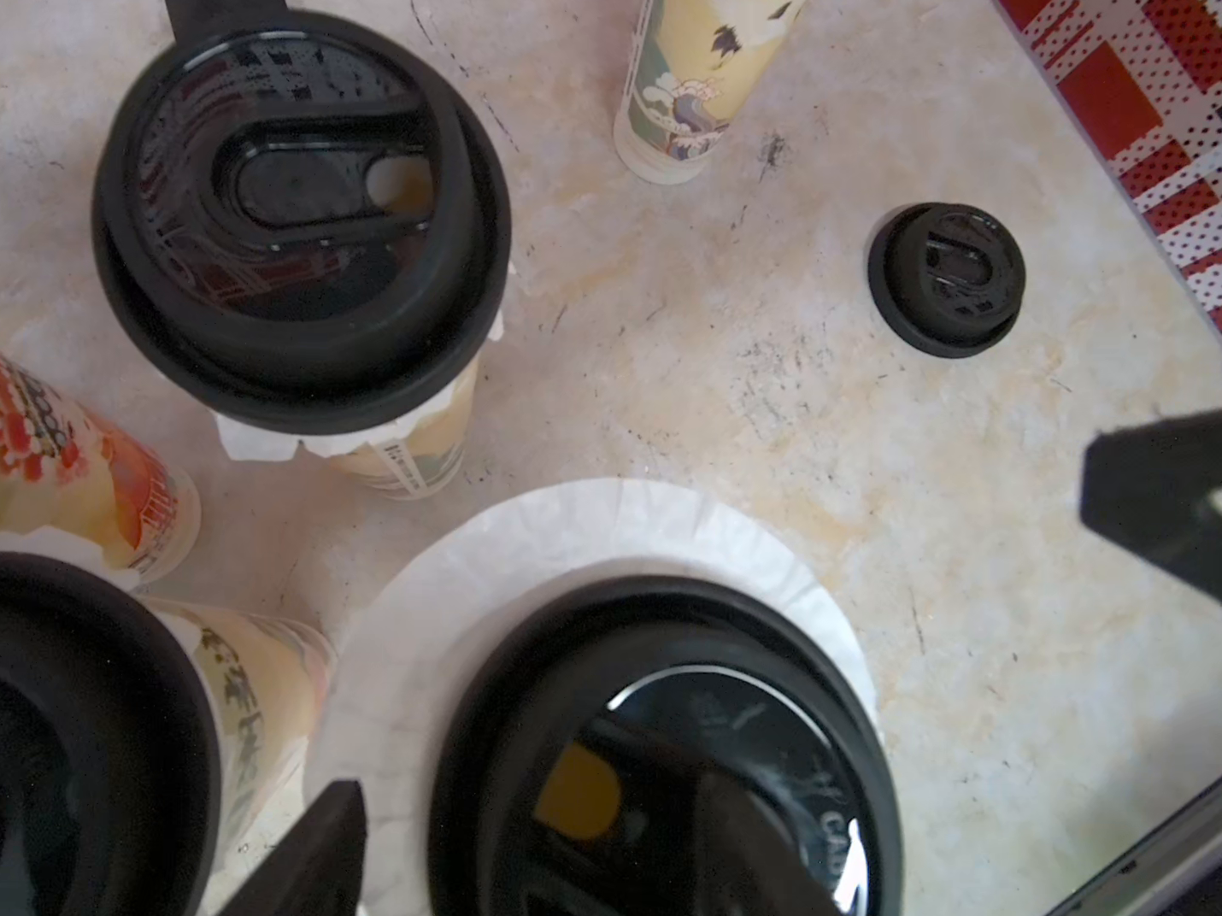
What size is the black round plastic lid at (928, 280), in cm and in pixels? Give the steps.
Real size ≈ 8.5 cm
Opposite edges: (869, 280), (1025, 280)
Size in pixels = 1025 - 869 = 156 px
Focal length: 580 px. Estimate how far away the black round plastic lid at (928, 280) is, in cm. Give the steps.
Depth = focal length × real size / size in pixels = 580 × 8.5 / 156 = 31.6 cm
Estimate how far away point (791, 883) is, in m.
0.071
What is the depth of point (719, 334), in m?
0.325
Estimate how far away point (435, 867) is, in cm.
9.4
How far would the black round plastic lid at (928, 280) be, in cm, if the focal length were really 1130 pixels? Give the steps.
Depth = focal length × real size / size in pixels = 1130 × 8.5 / 156 = 61.6 cm
